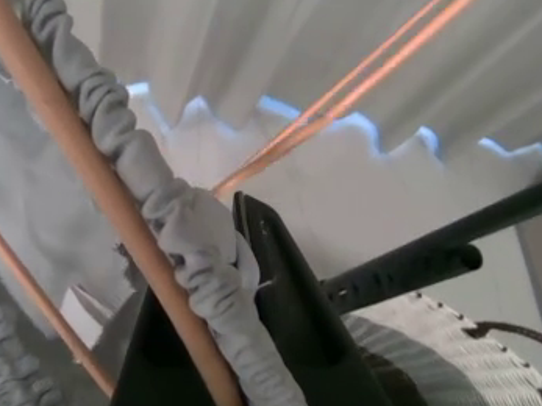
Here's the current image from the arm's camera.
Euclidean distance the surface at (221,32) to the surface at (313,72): 11.1 inches
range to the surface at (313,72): 48.1 inches
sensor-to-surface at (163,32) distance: 41.2 inches
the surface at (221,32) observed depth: 40.2 inches
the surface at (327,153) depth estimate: 55.3 inches
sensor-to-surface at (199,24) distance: 38.0 inches
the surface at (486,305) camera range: 55.8 inches
